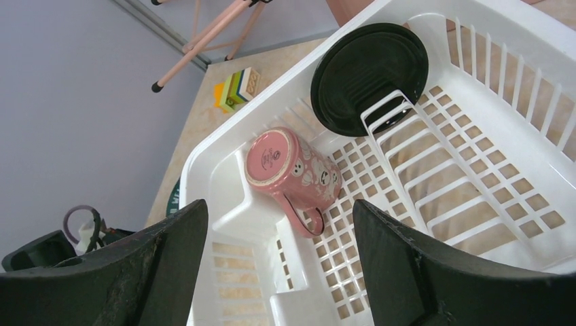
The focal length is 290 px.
Q: Which way is the black plate at [373, 64] from the gripper, left or right? Tell me briefly.
A: Easy: right.
Q: Which way is the dish rack at [466, 171] from the gripper, left or right? Tell me briefly.
A: Easy: right.
Q: Tell me the gap between the fingertips and the pink cup at [291, 173]. No need to be exact. Tell me briefly.
A: Close to 19 cm.
